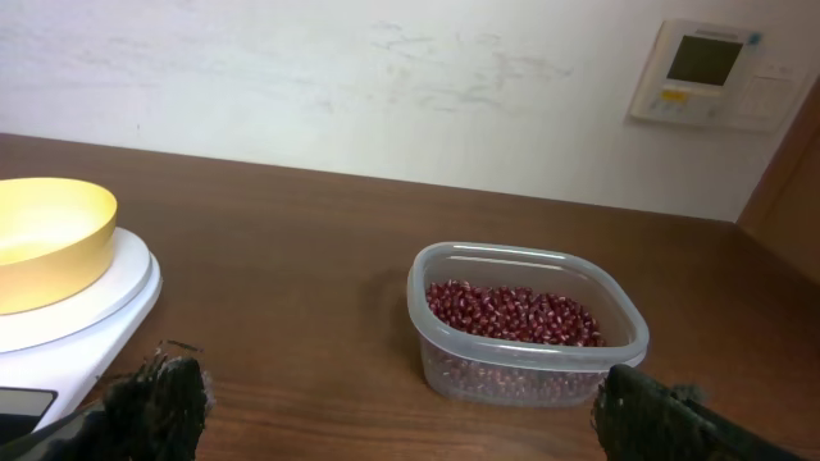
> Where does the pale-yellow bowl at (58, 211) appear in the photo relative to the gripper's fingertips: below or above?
above
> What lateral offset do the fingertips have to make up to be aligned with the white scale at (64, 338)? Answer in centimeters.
left 22.2 cm
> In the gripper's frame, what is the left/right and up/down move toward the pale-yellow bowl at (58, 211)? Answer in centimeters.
left 27.4 cm; down 5.0 cm
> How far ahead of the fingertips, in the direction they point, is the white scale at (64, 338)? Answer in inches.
5.5 in
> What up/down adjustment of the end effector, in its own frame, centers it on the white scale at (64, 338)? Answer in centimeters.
down 10.3 cm
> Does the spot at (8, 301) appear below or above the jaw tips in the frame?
above
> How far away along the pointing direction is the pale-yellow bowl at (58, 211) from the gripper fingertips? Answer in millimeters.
225 mm
